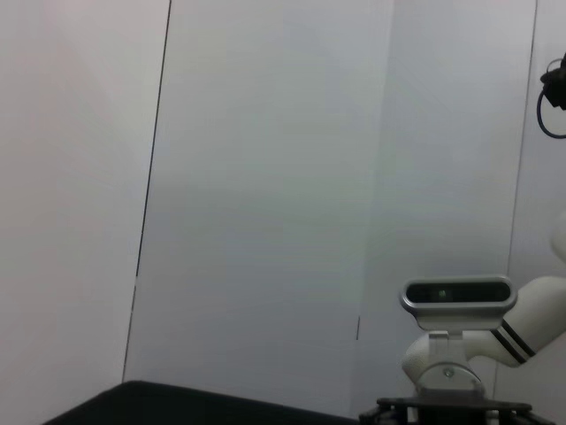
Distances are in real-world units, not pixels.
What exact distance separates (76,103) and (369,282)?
0.508 m

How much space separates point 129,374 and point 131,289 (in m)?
0.141

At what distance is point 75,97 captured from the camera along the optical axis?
0.709 metres

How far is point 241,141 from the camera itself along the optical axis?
0.874m

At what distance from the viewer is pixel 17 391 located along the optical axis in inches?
26.36

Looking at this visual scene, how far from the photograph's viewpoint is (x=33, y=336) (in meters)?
0.681

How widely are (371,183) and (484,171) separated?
17.7 centimetres

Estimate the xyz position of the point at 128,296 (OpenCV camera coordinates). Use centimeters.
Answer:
(-23.7, 13.0, 86.5)

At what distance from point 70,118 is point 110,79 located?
0.098 meters

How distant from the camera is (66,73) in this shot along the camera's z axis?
691 millimetres

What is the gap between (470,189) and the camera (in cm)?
86.2

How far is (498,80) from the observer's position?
86.4cm

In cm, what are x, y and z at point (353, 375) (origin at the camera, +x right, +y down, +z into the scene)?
(12.2, 25.9, 87.1)

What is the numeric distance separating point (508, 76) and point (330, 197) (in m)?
0.340

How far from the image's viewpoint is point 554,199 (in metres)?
0.855

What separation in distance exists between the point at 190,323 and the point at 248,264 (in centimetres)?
13.4

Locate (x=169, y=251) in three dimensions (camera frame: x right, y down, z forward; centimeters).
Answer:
(-17.5, 5.9, 87.6)

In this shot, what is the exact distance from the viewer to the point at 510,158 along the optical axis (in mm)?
861
